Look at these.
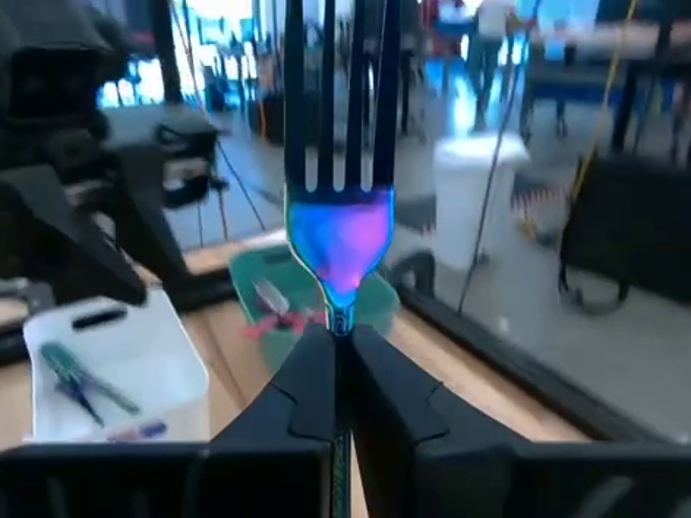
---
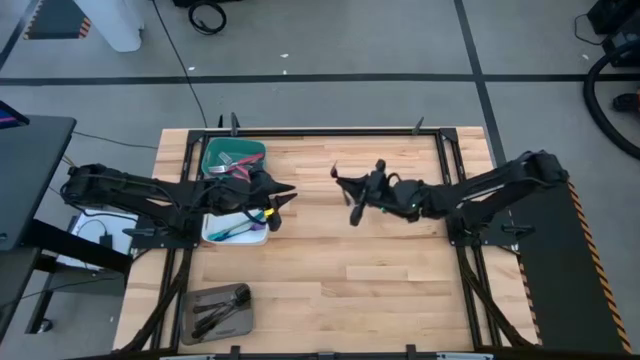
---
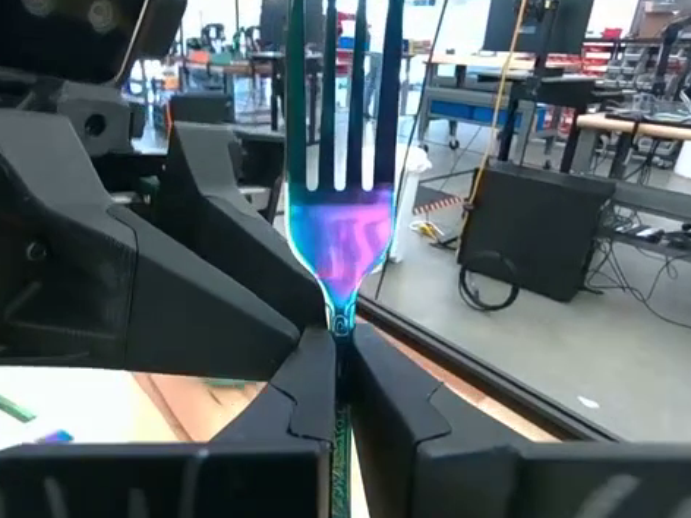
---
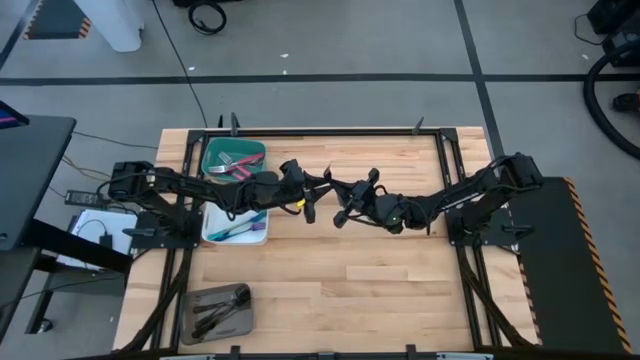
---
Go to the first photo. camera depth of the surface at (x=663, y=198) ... 7 ft.
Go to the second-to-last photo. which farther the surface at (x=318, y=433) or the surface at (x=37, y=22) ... The surface at (x=37, y=22).
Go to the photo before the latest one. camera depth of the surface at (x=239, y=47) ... 15 ft.
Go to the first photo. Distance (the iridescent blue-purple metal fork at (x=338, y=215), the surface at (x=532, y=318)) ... 7 ft.
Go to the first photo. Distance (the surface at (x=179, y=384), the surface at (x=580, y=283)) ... 7 ft.
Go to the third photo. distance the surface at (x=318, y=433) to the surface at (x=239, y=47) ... 17 ft.
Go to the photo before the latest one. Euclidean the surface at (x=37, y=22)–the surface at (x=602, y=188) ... 8 ft.
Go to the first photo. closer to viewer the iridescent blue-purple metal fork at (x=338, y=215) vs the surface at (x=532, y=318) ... The iridescent blue-purple metal fork at (x=338, y=215).
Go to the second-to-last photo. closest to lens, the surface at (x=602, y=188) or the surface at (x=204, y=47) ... The surface at (x=602, y=188).
